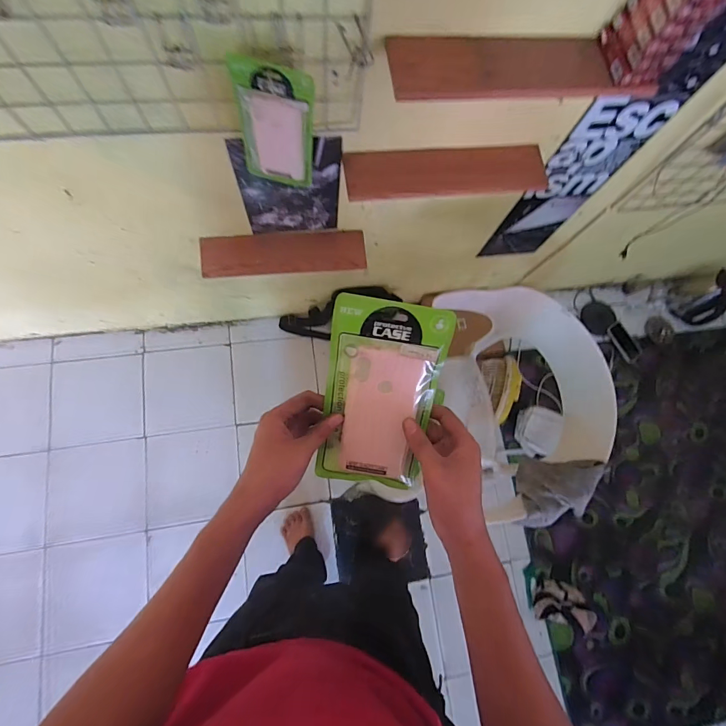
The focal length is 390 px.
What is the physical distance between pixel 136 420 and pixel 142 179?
87.0 centimetres

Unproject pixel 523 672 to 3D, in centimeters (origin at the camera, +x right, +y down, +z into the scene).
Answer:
(13.8, 26.7, 33.7)

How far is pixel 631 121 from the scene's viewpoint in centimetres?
73.5

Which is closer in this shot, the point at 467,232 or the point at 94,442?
the point at 467,232

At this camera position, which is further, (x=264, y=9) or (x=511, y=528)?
(x=511, y=528)

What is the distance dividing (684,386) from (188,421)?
73.59 inches

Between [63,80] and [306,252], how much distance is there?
53.5cm

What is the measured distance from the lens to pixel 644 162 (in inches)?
34.60

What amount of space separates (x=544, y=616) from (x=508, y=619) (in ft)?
4.03

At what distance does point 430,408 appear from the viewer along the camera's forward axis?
40.1cm

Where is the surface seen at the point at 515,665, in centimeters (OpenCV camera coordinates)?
(13.2, 26.1, 33.7)

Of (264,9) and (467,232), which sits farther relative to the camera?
(467,232)

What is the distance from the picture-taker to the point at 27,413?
1.30 m

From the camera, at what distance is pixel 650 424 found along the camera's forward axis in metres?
1.49

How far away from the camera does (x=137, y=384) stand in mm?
1345

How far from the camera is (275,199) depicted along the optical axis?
82.3 centimetres

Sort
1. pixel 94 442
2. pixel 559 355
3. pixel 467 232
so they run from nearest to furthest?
pixel 559 355, pixel 467 232, pixel 94 442

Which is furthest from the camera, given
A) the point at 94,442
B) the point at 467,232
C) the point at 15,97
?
the point at 94,442

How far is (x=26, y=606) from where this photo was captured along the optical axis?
1149 mm

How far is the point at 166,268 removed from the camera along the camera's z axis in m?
1.03

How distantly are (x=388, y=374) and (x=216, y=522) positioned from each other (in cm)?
20.9

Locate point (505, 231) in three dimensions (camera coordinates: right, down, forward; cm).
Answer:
(39.6, -36.5, 108.4)

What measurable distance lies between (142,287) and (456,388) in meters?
0.96
